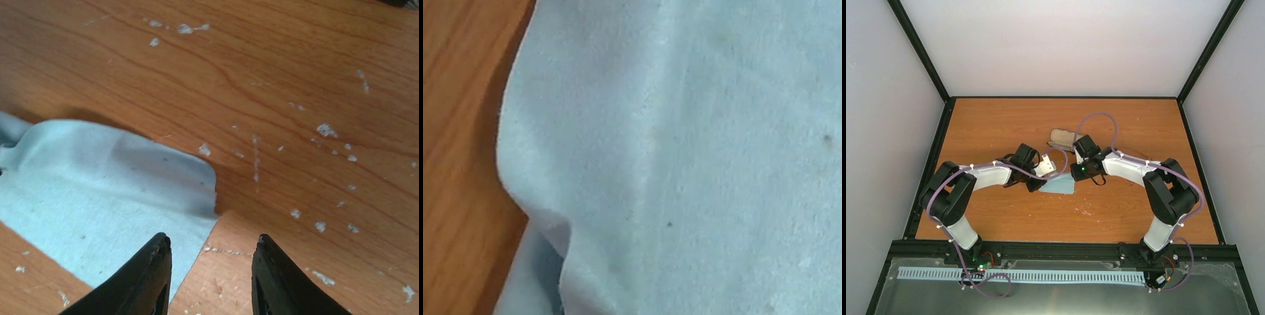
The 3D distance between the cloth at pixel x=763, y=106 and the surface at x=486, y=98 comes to 0.06m.
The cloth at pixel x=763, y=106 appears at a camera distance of 0.11m.
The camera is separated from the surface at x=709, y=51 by 0.12m.
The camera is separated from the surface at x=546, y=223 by 0.11m.
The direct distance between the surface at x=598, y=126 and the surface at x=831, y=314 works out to 0.06m.
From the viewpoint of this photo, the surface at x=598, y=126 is 0.11m away.
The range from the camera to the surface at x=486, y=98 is 0.11m.
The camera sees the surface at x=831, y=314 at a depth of 0.11m.
